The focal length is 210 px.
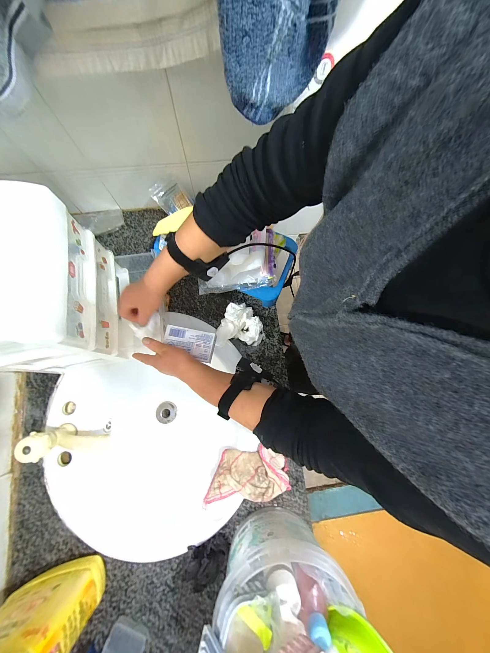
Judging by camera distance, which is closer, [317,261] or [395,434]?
[395,434]

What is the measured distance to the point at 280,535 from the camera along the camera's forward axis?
354mm

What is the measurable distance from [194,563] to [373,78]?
0.672 metres

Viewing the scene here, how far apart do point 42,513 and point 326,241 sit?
0.710 m

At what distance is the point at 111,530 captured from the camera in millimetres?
433

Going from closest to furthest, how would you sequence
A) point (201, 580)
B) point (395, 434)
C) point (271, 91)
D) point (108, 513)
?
point (395, 434) < point (271, 91) < point (201, 580) < point (108, 513)

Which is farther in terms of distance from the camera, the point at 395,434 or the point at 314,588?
the point at 314,588

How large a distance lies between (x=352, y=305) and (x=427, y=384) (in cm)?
7.4

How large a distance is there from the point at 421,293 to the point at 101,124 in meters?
0.583

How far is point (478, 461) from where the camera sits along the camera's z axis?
11.9 cm

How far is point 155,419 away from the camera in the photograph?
581 mm

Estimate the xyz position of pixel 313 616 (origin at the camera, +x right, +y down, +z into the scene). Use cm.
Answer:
(9.7, 41.0, 29.9)

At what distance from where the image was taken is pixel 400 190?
0.470 ft

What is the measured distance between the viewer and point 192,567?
385 mm

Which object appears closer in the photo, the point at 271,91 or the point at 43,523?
the point at 271,91

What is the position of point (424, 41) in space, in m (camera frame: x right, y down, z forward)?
(0.097, -0.154, 0.114)

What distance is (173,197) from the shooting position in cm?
50.4

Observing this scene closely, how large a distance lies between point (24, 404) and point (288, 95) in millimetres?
730

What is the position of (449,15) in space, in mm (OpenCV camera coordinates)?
(102, -155, 106)

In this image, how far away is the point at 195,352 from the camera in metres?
0.418

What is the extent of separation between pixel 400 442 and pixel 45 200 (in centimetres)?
53.5

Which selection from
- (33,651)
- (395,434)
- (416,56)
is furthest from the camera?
(33,651)

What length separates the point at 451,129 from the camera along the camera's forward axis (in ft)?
0.371
